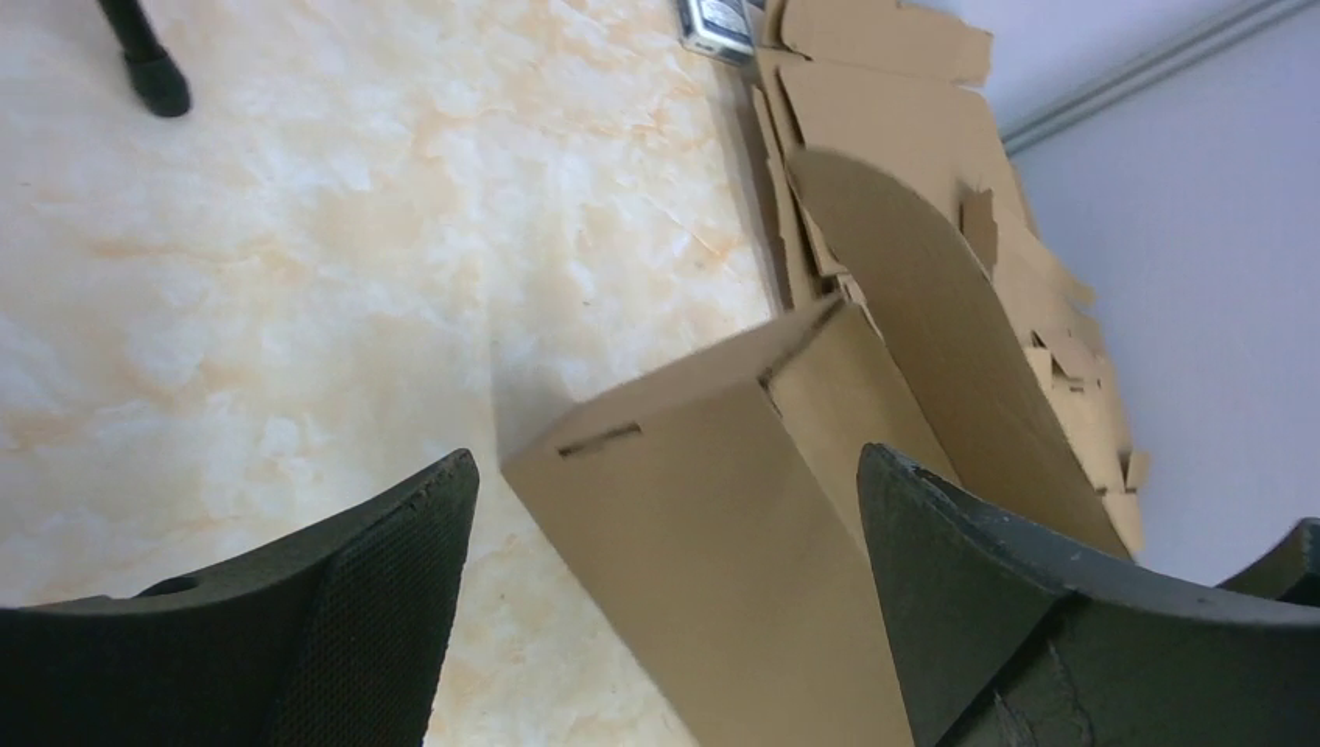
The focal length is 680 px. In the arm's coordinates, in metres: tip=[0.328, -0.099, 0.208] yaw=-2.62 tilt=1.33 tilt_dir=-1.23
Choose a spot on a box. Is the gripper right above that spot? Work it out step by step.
Box: at (685, 486)
Where the gripper would land: (402, 553)
Error right in the picture ~ 0.064 m
Error up in the picture ~ 0.017 m
Picture right, in the arm's axes = (cos(yaw), sin(yaw)) = (cos(-2.62), sin(-2.62)) = (-0.867, -0.498)
Picture up, in the arm's axes = (-sin(yaw), cos(yaw)) = (0.498, -0.867)
Move = error right * picture right + error up * picture up = 0.064 * (-0.867, -0.498) + 0.017 * (0.498, -0.867) = (-0.047, -0.047) m
Goal = tip + move = (0.328, -0.099) + (-0.047, -0.047) = (0.281, -0.146) m
Length of the move = sqrt((-0.047)**2 + (-0.047)**2) = 0.066 m
Lined up (within 0.02 m)? 0.066 >= 0.02, so no
